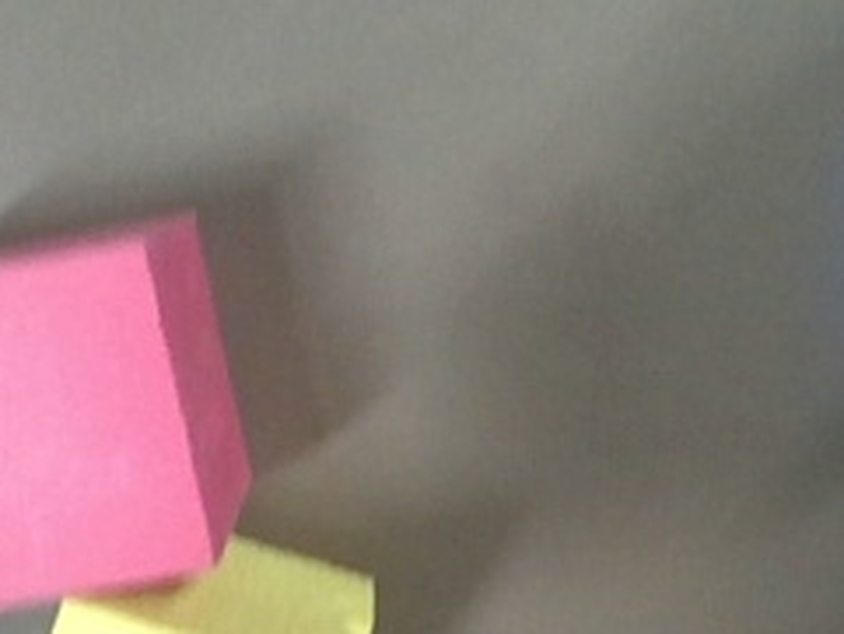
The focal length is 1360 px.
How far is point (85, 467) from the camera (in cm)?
23.9
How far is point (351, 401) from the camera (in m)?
0.296
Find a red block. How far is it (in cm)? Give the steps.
Location: (26, 418)
Endpoints: (3, 254), (78, 592)
Size in pixels = sqrt((78 - 3)**2 + (592 - 254)**2) = 346 px
Real size ~ 6.1 cm
Depth = focal length * real size / size in pixels = 1360 * 6.1 / 346 = 24.0 cm
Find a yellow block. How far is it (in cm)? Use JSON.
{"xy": [211, 600], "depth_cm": 26.5}
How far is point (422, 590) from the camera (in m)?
0.305
